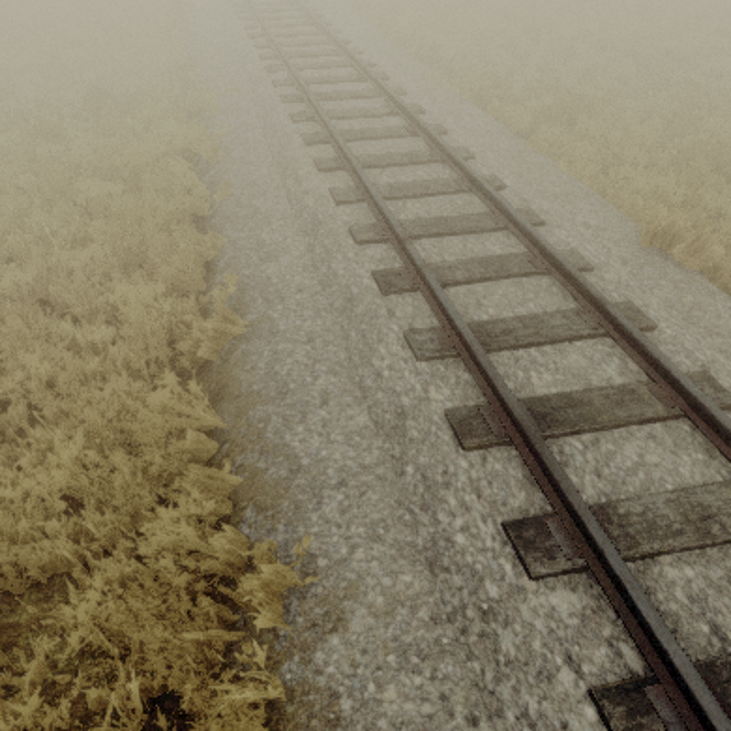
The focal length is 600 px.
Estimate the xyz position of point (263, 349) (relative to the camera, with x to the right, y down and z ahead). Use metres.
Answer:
(-1.06, -0.12, 6.15)

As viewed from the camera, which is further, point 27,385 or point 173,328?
point 173,328

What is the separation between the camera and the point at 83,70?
15287 millimetres

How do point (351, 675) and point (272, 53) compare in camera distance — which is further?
point (272, 53)

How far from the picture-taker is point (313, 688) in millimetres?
3412

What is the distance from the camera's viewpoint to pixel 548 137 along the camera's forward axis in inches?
478

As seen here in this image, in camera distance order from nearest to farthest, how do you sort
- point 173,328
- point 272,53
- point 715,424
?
point 715,424 < point 173,328 < point 272,53

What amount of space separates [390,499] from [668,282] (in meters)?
4.77

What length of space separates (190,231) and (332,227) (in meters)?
1.85

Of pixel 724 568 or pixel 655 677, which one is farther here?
pixel 724 568

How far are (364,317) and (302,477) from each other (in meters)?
2.20

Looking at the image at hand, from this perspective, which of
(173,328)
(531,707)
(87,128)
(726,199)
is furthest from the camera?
(87,128)

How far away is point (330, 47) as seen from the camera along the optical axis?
16307 mm

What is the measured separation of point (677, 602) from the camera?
12.2 feet

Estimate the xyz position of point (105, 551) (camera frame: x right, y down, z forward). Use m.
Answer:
(-2.14, 1.55, 4.68)

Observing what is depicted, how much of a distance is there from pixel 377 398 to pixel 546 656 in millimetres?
2654

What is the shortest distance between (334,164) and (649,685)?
8294 millimetres

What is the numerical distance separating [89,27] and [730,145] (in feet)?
58.0

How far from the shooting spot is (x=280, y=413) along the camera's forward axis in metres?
5.36

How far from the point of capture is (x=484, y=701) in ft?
10.8

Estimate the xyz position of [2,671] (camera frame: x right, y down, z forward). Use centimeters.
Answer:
(-255, 215, 384)

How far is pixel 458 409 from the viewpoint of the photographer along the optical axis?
16.7 ft

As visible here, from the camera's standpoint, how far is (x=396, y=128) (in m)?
11.1
